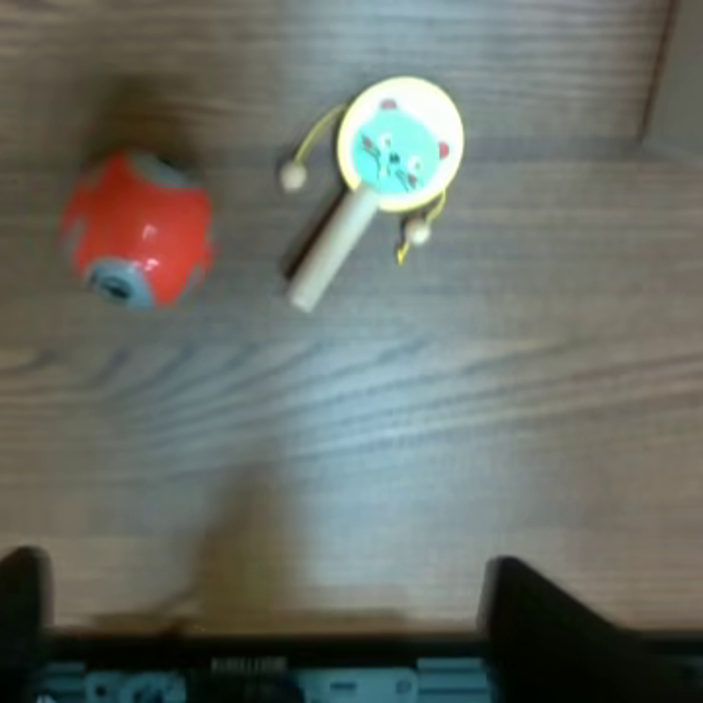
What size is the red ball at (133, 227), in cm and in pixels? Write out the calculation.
Real size ~ 5.5 cm
Edges: (74, 195), (208, 269)
Size in the image = sqrt((208 - 74)**2 + (269 - 195)**2) = 153 px
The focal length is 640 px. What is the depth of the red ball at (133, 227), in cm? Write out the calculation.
Distance from the camera = focal length * real size / size in the image = 640 * 5.5 / 153 = 23.0 cm
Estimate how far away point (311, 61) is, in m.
0.245
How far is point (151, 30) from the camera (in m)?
0.241
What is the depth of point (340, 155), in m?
0.252
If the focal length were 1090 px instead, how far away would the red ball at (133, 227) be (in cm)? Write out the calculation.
Distance from the camera = focal length * real size / size in the image = 1090 * 5.5 / 153 = 39.2 cm
